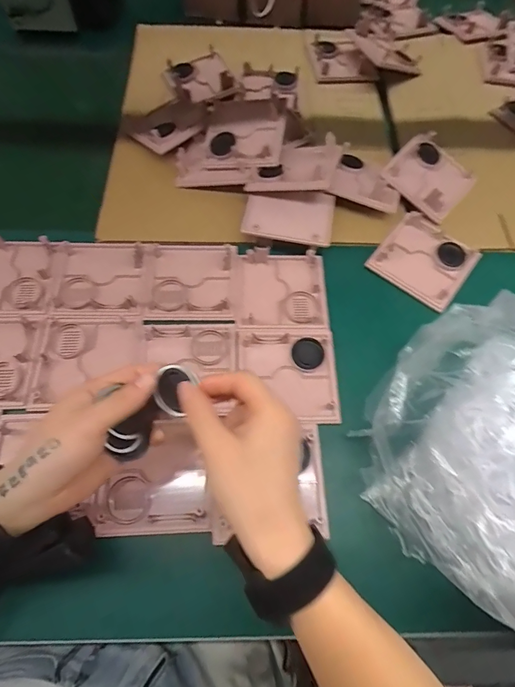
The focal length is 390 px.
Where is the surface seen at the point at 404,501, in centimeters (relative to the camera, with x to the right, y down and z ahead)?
(14.1, 15.2, 37.3)

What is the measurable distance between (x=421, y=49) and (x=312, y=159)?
40.9 cm

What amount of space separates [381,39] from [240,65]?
0.255 meters

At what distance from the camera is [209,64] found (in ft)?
2.152

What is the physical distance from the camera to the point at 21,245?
49.5 centimetres

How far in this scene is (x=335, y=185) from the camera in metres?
0.497

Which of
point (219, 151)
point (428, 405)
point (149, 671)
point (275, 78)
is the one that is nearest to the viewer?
point (428, 405)

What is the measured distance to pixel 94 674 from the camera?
1.177 feet

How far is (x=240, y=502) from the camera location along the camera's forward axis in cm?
22.9

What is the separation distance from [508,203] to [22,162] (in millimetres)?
819

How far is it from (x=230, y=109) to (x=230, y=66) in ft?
0.668

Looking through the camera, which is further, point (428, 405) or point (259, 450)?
point (428, 405)

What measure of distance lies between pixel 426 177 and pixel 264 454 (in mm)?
484

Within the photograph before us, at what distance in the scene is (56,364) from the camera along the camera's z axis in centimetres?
42.4

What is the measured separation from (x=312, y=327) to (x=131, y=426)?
0.783 ft

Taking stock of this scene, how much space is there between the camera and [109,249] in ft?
1.614

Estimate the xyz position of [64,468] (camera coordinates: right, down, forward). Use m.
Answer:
(-0.128, 0.083, 0.258)

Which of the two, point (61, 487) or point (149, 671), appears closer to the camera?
point (61, 487)

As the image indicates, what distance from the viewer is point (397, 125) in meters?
0.635

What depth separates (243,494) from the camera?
0.754ft

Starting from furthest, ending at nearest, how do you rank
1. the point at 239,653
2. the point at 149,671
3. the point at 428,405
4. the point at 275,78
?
the point at 275,78 → the point at 239,653 → the point at 149,671 → the point at 428,405

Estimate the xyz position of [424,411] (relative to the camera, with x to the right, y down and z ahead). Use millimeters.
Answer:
(142, 57, 330)

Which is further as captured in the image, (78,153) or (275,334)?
(78,153)
